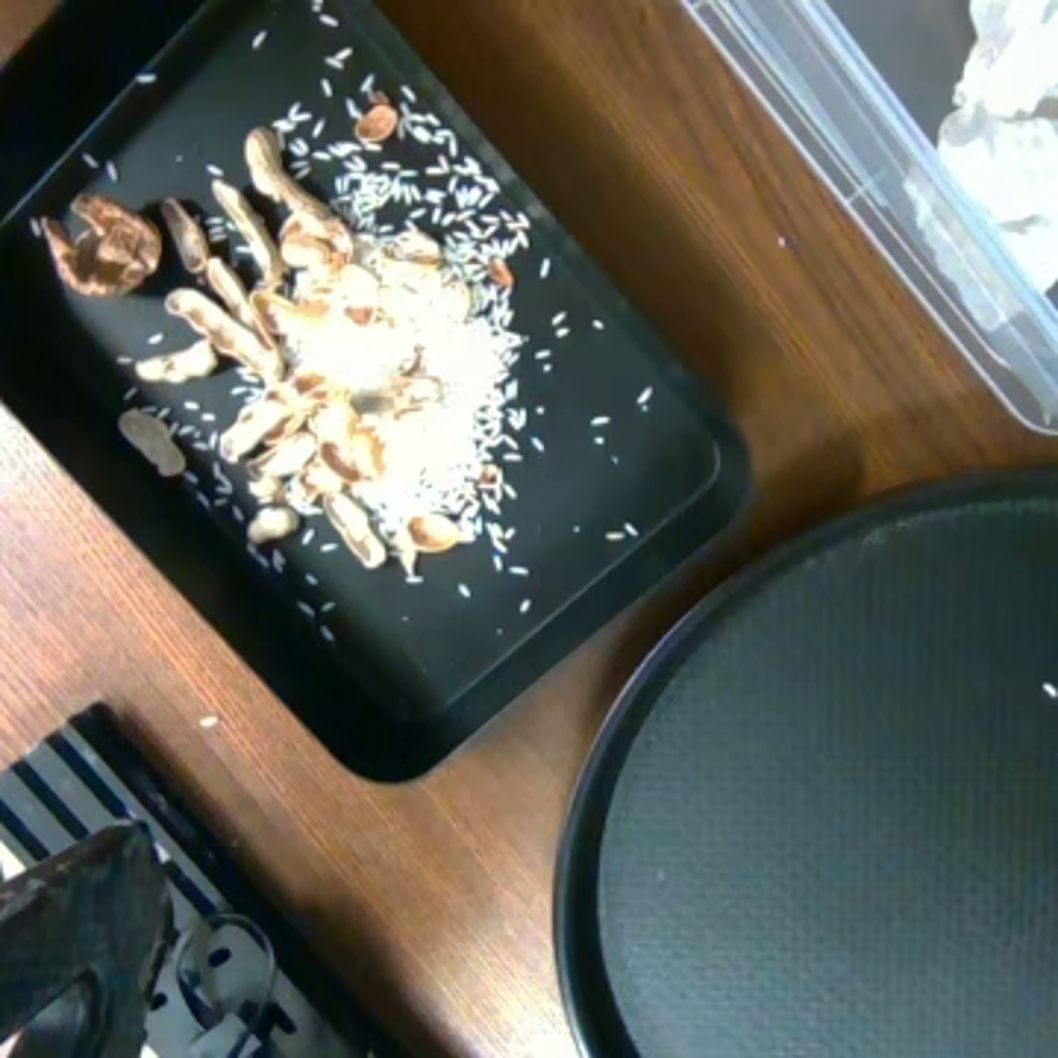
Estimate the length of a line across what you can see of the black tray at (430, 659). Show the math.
Physical size ≈ 19.4 cm
Edges: (118, 519), (505, 162)
Size in pixels = √((505 - 118)² + (519 - 162)²) = 527 px
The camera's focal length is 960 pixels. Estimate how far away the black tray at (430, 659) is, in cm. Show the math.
Distance from the camera = focal length × physical size / size in pixels = 960 × 19.4 / 527 = 35.3 cm
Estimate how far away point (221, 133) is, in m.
0.34
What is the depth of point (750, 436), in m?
0.36
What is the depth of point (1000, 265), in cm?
24.4
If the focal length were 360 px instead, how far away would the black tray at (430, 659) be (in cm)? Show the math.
Distance from the camera = focal length × physical size / size in pixels = 360 × 19.4 / 527 = 13.3 cm
